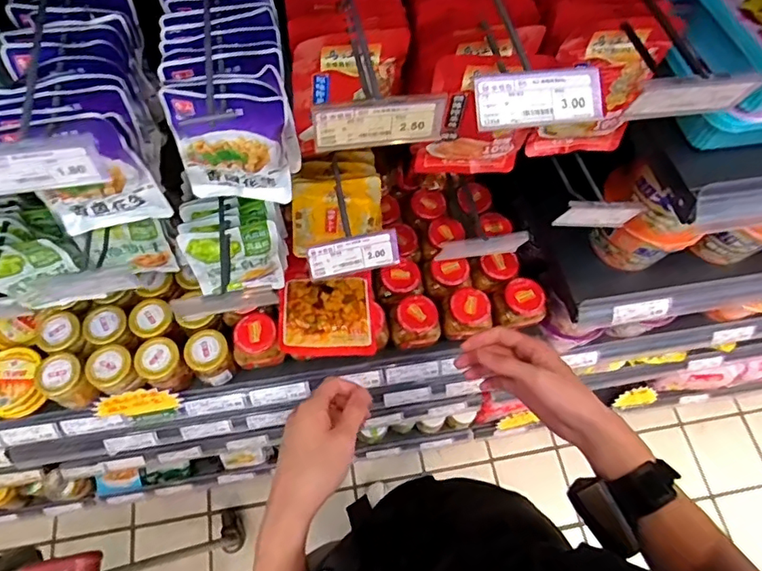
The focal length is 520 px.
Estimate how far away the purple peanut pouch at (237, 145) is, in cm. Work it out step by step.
Endpoints: (167, 124), (292, 124)
True size ≈ 11.8 cm
Size in the image = 292 − 167 = 125 px
Depth = focal length × true size ÷ size in the image = 520 × 11.8 ÷ 125 = 49.1 cm
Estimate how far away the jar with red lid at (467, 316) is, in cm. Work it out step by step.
Endpoints: (466, 286), (466, 339)
True size ≈ 8.7 cm
Size in the image = 339 − 286 = 53 px
Depth = focal length × true size ÷ size in the image = 520 × 8.7 ÷ 53 = 85.4 cm
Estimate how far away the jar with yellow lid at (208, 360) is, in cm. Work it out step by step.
Endpoints: (210, 328), (210, 385)
True size ≈ 9.0 cm
Size in the image = 385 − 328 = 57 px
Depth = focal length × true size ÷ size in the image = 520 × 9.0 ÷ 57 = 82.1 cm
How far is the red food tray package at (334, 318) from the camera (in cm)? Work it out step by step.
Endpoints: (278, 314), (372, 314)
True size ≈ 14.8 cm
Size in the image = 372 − 278 = 94 px
Depth = focal length × true size ÷ size in the image = 520 × 14.8 ÷ 94 = 81.9 cm
